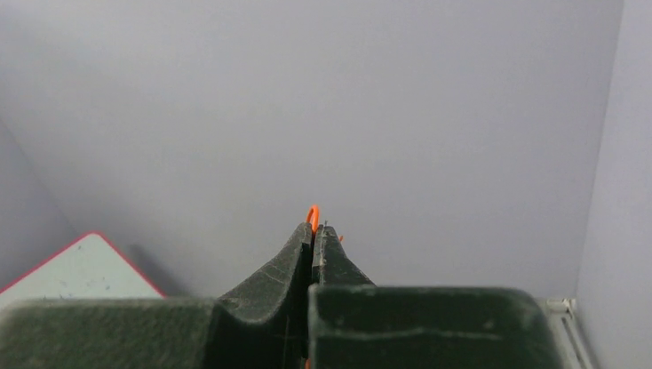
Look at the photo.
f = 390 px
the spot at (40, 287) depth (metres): 0.767
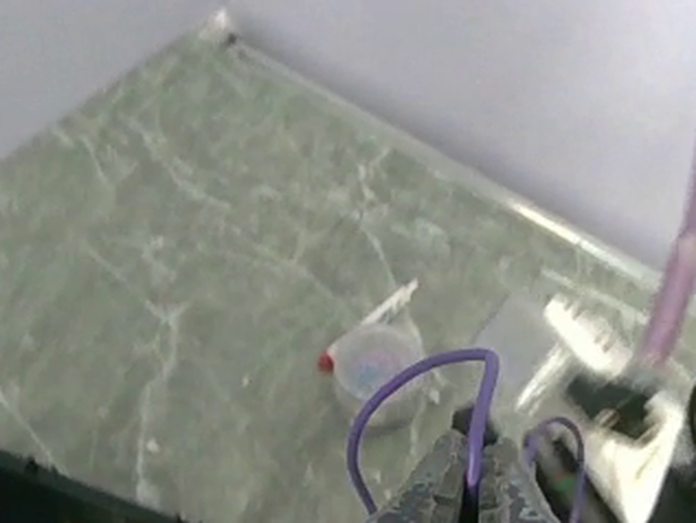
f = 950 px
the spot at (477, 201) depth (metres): 0.816
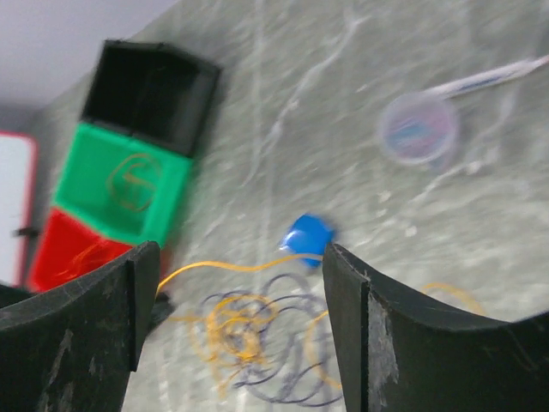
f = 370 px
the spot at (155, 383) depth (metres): 0.471
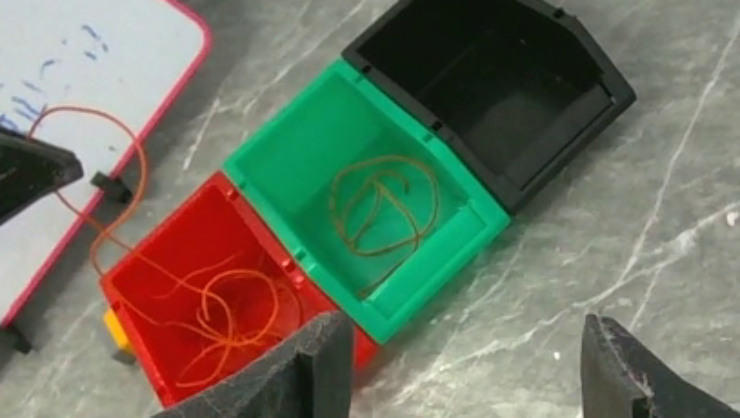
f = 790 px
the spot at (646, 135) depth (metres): 0.533
